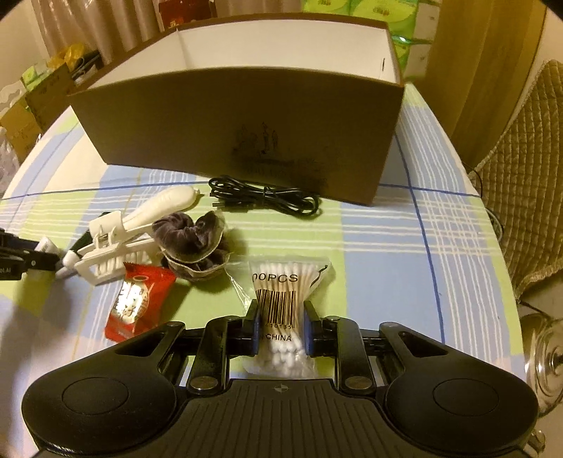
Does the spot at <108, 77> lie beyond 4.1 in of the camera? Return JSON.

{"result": true}

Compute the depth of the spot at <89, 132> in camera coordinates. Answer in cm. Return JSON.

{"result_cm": 23.8}

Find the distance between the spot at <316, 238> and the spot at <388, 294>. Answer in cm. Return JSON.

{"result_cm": 7.3}

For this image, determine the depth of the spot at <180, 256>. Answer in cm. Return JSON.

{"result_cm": 17.2}

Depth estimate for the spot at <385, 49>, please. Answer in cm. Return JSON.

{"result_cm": 25.3}

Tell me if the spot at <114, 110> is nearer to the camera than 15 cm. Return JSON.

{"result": false}

